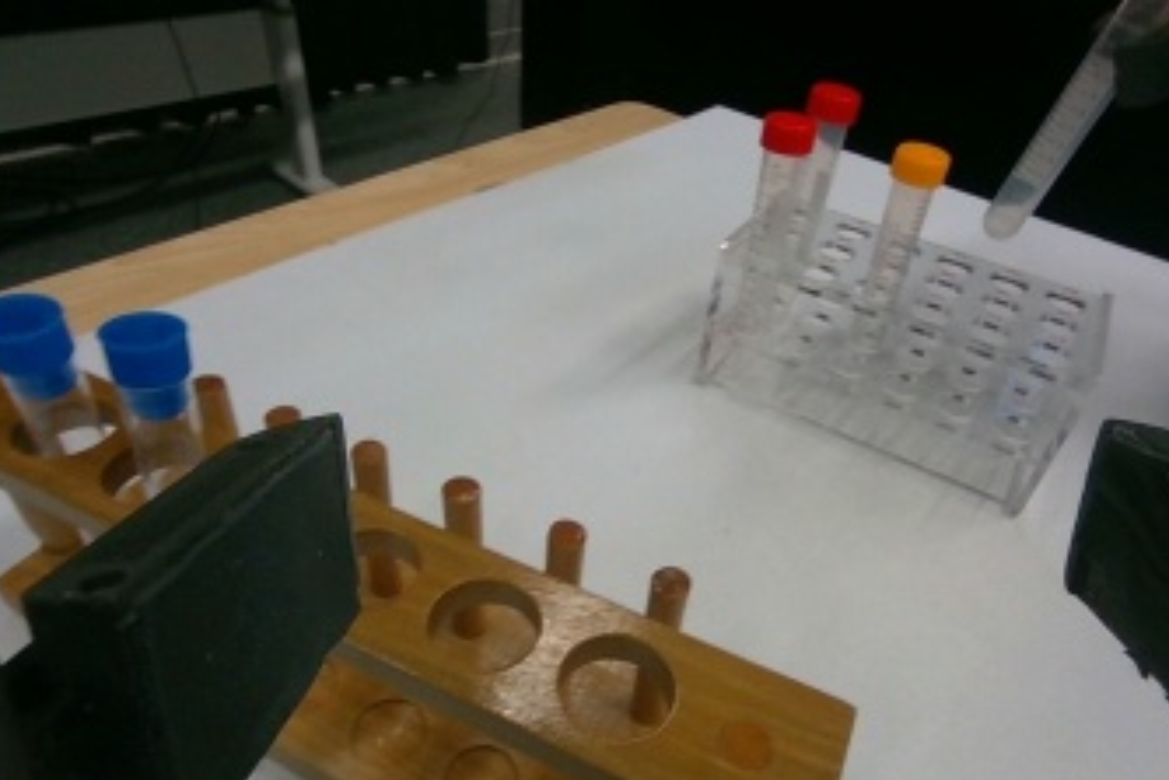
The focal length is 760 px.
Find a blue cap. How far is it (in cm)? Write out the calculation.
Pixel: (19, 327)
Edge pixels: (9, 297), (40, 397)
Size in the image = √((40 − 9)² + (397 − 297)²) = 105 px
Real size ≈ 2.2 cm
Depth = focal length × real size ÷ size in the image = 760 × 2.2 ÷ 105 = 15.9 cm
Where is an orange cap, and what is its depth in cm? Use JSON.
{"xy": [922, 162], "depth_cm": 29.5}
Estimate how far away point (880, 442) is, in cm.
33.7
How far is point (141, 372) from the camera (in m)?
0.157
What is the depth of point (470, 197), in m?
0.497
